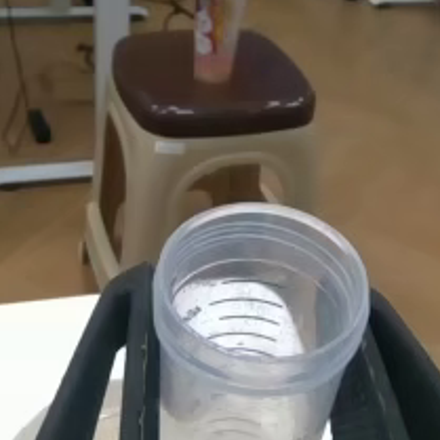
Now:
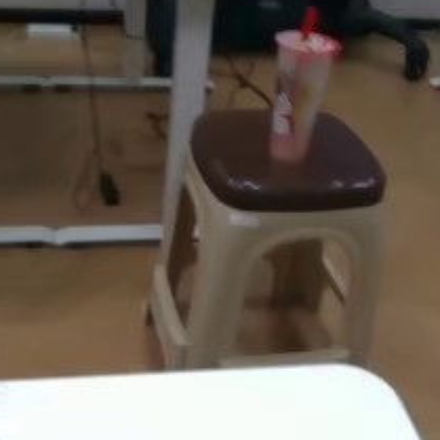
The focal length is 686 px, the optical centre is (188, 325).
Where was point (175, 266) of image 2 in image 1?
[109, 202]
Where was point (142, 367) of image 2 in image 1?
hidden
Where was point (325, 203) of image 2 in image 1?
[253, 125]
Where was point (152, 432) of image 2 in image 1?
[21, 365]
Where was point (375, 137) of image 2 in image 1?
[314, 60]
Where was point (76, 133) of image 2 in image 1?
[3, 69]
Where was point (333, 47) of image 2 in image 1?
out of view
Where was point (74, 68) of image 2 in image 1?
out of view
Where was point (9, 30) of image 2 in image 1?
out of view
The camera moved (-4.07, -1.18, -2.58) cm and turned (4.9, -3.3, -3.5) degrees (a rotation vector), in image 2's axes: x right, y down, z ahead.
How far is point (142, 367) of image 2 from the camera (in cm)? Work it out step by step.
In image 1: hidden, so can't triangulate
Depth ≈ 137.1 cm
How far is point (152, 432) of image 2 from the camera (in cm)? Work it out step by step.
In image 1: (21, 365)
Lens distortion: small
With the camera's turn undone = (21, 365) rotated by (-4.9, 3.3, 3.5) degrees = (57, 414)
Parallax in x = 57 - 152 = -95 px
Pixels from centre = 57 - 188 = -131 px
Depth = (focal length * move right - pixels from centre * move ahead) / parallax = (686 * (-4.07) - (-131) * (-2.58)) / (-95) = (-2792.02 - 337.98) / (-95) = -3130 / (-95) = 32.9 cm
